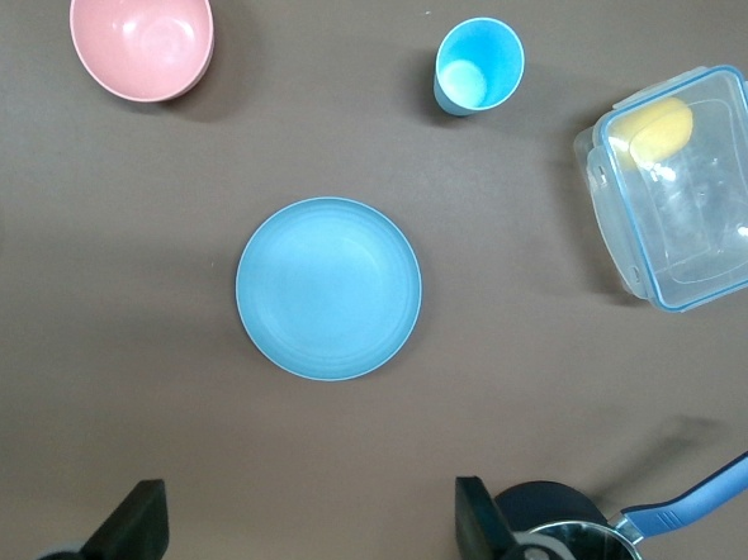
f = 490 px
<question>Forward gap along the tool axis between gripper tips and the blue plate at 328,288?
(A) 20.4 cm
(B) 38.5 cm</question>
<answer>(B)</answer>
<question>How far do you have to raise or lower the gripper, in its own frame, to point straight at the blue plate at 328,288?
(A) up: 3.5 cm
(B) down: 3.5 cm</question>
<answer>(A)</answer>
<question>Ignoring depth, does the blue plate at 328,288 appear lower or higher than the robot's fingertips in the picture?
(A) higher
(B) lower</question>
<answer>(A)</answer>
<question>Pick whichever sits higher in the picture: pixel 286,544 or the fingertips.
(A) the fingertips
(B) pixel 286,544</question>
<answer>(A)</answer>
